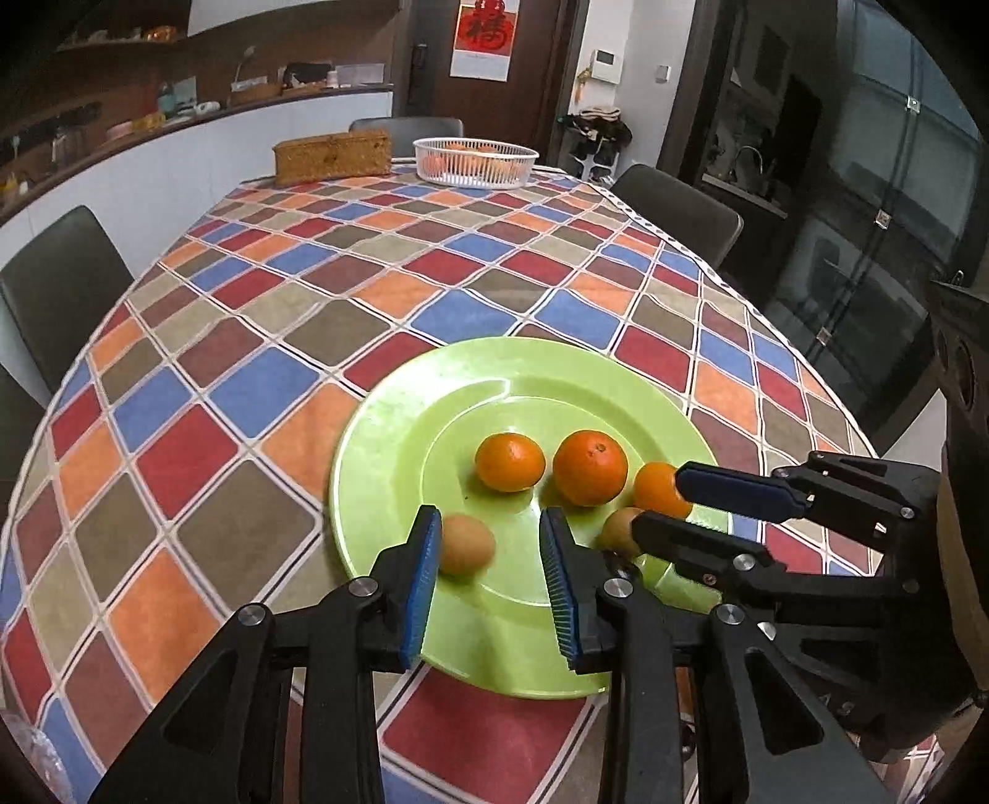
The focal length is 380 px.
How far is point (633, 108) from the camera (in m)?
1.42
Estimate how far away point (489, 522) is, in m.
0.18
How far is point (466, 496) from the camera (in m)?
0.19
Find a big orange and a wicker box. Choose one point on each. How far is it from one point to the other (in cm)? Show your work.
Big orange: pixel (588, 462), depth ≈ 17.7 cm
Wicker box: pixel (348, 154), depth ≈ 59.6 cm
Offset in the image plane ≈ 65.3 cm
Depth offset = 59.6 - 17.7 = 41.9 cm
Distance = √(offset in the image plane² + depth offset²) = √(65.3² + 41.9²) = 77.6 cm
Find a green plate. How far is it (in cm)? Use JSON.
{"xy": [407, 448], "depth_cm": 19.5}
